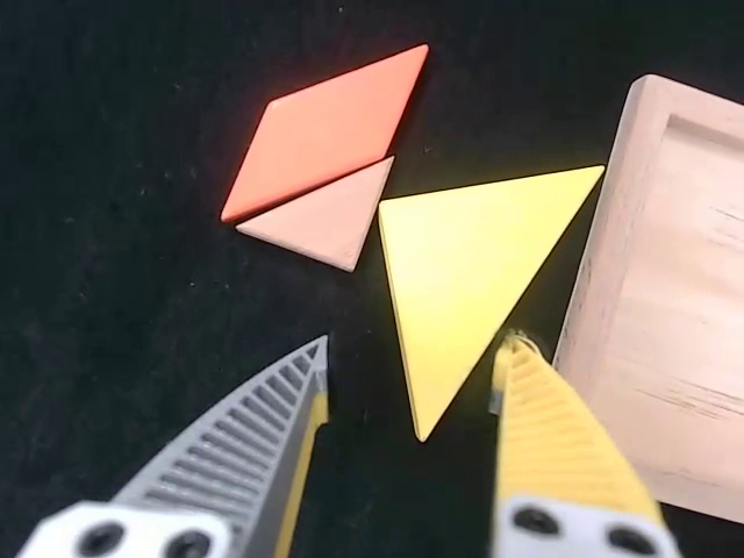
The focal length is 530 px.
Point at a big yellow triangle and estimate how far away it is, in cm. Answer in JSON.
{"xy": [465, 267], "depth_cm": 14.8}
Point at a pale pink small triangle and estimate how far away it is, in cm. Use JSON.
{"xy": [328, 216], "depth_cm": 14.4}
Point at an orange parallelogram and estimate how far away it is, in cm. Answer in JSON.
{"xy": [327, 129], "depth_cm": 14.4}
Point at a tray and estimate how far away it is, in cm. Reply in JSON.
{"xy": [663, 292], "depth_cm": 15.9}
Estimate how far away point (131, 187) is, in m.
0.147
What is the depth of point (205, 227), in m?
0.149
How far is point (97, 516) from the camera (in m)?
0.073
